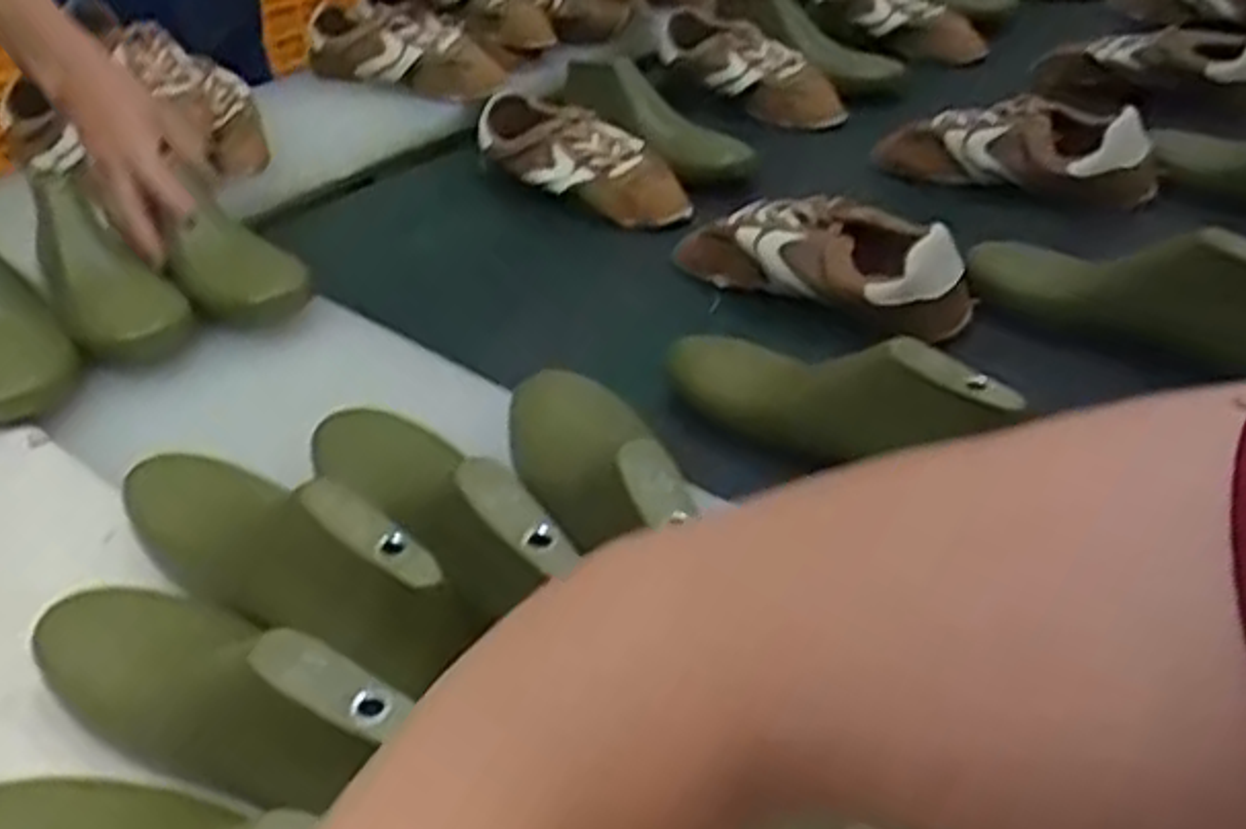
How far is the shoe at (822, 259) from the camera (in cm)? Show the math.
Edge pixels: (679, 242), (972, 318)
Physical size parallel to the image plane ≈ 23.7 cm
Size in pixels = √((972 − 679)² + (318 − 242)²) = 303 px
Focal length ≈ 1150 px
Distance from the camera = focal length × physical size ÷ size in pixels = 1150 × 23.7 ÷ 303 = 90.0 cm
